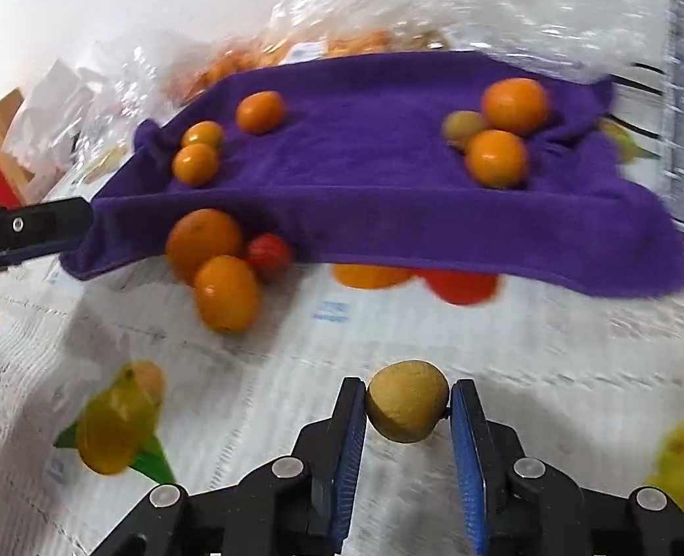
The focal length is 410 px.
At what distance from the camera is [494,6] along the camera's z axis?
28.7 centimetres

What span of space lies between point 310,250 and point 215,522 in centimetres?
15.1

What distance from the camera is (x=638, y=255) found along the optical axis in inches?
5.45

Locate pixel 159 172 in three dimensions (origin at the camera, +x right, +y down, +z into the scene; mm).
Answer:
(-151, -85, 302)

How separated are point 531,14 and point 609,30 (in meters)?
0.072

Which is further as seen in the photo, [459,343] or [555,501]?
[459,343]

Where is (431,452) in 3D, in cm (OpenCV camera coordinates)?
(3.0, 6.1, 13.0)

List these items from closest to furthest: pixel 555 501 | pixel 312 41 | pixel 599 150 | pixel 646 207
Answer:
pixel 555 501 < pixel 646 207 < pixel 599 150 < pixel 312 41

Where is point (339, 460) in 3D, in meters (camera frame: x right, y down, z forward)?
(-0.002, 0.038, 0.080)

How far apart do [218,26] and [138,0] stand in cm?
18.1

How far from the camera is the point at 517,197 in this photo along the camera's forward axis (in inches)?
6.02

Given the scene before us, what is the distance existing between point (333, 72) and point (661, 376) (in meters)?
0.341

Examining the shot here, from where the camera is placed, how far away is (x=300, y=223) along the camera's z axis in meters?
0.197

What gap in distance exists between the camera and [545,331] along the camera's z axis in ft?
0.493

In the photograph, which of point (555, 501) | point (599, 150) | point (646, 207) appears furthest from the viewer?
point (599, 150)

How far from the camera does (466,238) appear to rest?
6.72 inches

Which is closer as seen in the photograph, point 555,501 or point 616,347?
point 555,501

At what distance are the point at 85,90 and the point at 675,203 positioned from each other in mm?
768

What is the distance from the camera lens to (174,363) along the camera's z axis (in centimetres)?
18.7

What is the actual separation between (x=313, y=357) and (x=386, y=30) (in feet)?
1.225

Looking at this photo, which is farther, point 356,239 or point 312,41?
point 312,41

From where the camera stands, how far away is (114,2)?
20.07 inches

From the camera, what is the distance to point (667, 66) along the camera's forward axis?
22.5 centimetres
